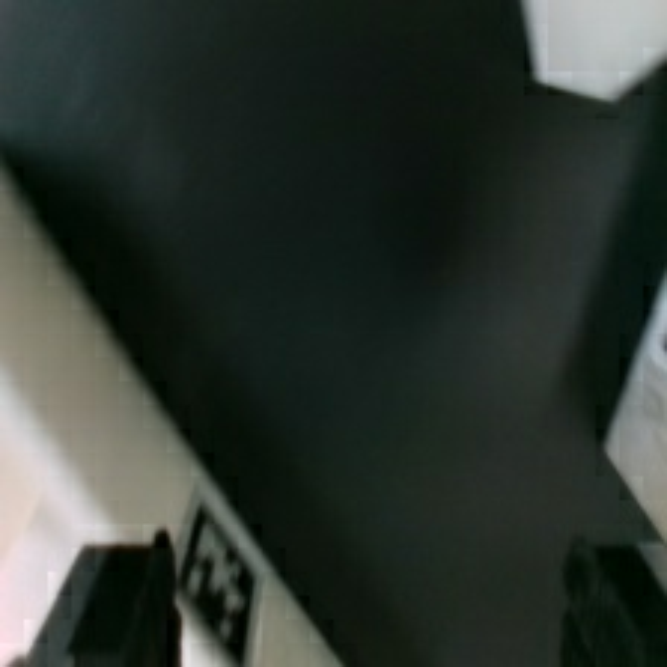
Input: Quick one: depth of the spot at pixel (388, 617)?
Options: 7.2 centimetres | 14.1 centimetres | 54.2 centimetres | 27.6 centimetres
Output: 14.1 centimetres
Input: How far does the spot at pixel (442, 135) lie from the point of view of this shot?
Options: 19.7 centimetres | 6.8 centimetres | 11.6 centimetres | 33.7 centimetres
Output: 11.6 centimetres
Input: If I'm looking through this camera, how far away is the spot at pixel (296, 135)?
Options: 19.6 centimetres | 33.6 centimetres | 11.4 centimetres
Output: 11.4 centimetres
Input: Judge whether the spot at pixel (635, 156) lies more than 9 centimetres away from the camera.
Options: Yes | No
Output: Yes
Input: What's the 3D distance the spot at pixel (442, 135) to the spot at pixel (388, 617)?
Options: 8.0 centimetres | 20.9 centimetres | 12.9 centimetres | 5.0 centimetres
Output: 8.0 centimetres
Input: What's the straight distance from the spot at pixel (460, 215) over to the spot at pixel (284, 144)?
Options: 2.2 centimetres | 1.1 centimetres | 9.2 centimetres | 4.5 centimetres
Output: 4.5 centimetres
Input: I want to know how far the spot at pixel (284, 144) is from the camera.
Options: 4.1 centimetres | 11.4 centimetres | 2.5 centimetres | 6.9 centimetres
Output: 11.4 centimetres
